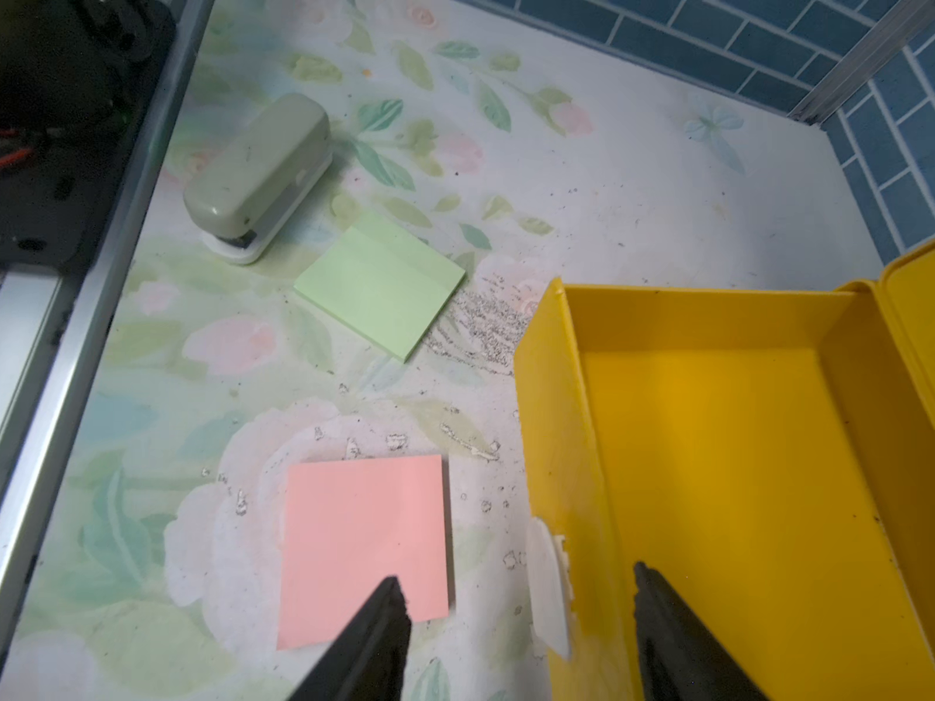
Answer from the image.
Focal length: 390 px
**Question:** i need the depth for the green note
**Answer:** 25.3 centimeters

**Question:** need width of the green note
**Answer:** 7.8 centimeters

